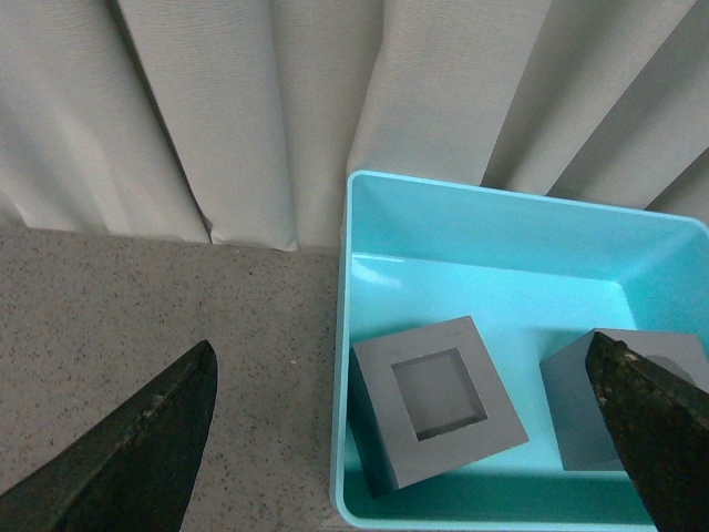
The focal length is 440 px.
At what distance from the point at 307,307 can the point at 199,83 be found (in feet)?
0.664

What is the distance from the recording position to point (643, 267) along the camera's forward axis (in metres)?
0.436

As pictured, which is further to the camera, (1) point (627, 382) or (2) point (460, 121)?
(2) point (460, 121)

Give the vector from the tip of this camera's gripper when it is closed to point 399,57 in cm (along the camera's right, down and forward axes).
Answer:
(1.4, -13.5, 13.6)

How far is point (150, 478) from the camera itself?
73 mm

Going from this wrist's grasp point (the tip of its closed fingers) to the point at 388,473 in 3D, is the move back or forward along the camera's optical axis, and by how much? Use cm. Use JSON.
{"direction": "forward", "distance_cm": 15.2}

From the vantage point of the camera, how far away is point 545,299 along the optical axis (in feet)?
1.426

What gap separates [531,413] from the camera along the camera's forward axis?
0.364 metres

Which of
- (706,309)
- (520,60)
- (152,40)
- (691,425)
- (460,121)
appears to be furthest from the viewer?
(706,309)

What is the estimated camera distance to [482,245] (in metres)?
0.406

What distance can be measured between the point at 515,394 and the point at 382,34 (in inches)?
11.54

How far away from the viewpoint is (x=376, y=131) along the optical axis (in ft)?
0.956

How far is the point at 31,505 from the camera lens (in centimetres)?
5.8

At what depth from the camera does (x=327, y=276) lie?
40.8 cm

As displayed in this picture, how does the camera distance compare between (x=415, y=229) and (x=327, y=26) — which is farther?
(x=415, y=229)

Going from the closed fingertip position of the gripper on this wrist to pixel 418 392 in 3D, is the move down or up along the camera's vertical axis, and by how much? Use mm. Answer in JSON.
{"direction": "down", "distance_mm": 58}

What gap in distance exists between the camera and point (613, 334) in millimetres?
327

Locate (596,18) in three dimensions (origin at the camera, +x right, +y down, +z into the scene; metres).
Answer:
(0.140, -0.147, 0.252)

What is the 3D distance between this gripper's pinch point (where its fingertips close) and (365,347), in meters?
0.185

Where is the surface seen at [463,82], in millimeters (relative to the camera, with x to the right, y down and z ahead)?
(64, -110, 255)

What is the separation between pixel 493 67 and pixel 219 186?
0.195m

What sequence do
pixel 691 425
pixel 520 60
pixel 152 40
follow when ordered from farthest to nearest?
pixel 520 60 → pixel 152 40 → pixel 691 425

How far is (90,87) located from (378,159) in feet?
0.619

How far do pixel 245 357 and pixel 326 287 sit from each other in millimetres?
95

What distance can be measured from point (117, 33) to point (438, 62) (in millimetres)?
177

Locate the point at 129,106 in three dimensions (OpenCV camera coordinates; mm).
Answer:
(-143, -105, 279)

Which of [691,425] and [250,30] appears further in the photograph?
[250,30]
